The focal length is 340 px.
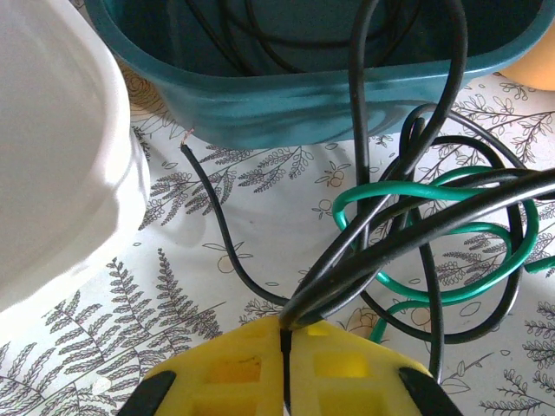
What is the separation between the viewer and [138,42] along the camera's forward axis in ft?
0.456

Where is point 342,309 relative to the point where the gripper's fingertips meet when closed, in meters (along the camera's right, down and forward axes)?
(0.025, 0.009, 0.051)

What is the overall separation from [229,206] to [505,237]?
11.9 cm

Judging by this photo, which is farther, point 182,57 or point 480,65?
point 182,57

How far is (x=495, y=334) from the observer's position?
0.477 feet

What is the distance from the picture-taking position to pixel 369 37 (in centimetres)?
18.3

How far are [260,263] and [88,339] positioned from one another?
0.250ft

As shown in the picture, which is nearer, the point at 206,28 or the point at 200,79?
the point at 200,79

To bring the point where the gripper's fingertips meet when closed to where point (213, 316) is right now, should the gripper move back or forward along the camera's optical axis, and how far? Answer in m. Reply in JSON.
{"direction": "forward", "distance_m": 0.048}

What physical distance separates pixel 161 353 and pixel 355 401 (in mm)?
102

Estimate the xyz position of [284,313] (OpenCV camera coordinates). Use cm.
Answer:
(0.1, 2.5, 8.0)

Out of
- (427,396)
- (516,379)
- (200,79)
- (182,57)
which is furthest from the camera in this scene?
(182,57)

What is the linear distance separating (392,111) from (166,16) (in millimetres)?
127

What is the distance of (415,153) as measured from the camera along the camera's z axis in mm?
97

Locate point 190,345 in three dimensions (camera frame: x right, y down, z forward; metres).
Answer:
(-0.037, 0.056, 0.138)

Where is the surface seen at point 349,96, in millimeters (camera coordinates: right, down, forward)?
(22, -35, 107)

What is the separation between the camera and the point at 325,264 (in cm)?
9.7

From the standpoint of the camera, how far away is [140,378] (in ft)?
0.437

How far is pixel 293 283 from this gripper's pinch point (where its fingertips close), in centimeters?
5.4

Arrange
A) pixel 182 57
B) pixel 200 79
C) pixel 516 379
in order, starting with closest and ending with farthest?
pixel 200 79 → pixel 516 379 → pixel 182 57

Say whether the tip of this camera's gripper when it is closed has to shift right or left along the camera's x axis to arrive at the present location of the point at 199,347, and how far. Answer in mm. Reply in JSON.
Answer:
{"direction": "left", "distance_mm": 19}

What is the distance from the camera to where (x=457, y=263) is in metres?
0.154

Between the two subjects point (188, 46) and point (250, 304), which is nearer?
point (250, 304)

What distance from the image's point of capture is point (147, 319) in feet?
0.459

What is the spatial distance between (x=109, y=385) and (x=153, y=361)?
1.8 cm

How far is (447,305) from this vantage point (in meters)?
0.147

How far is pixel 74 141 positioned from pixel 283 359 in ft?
0.475
